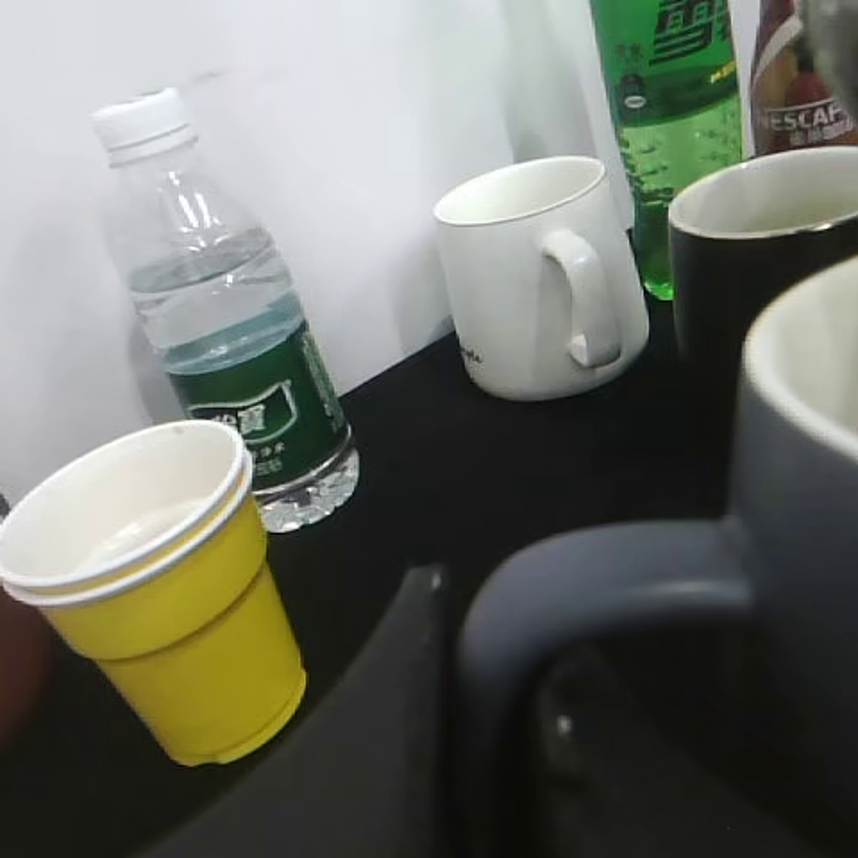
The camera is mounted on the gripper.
> Let's figure out how wide the white mug is.
A. 14 cm
B. 25 cm
C. 8 cm
C. 8 cm
> Quick one: depth of the white mug?
A. 24 cm
B. 17 cm
C. 11 cm
D. 36 cm
D. 36 cm
